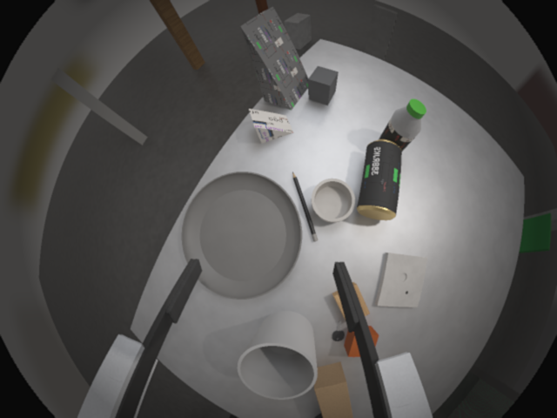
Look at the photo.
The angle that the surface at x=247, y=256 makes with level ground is 0°.
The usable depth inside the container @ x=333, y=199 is 2cm.
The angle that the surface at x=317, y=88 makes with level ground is 90°.
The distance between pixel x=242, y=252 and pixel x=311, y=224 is 13cm.
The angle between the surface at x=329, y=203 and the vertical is 90°.
